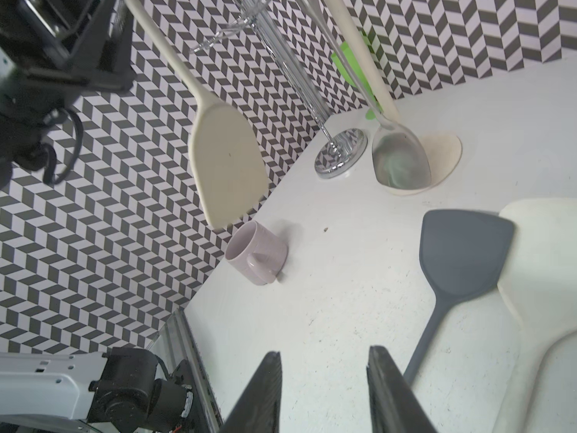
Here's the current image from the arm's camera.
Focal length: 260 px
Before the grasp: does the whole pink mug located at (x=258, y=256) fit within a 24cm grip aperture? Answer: yes
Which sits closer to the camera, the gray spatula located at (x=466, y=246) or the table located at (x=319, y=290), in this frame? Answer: the gray spatula
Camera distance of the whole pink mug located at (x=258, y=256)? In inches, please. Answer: about 19in
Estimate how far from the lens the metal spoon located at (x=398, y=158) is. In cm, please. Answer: about 39cm
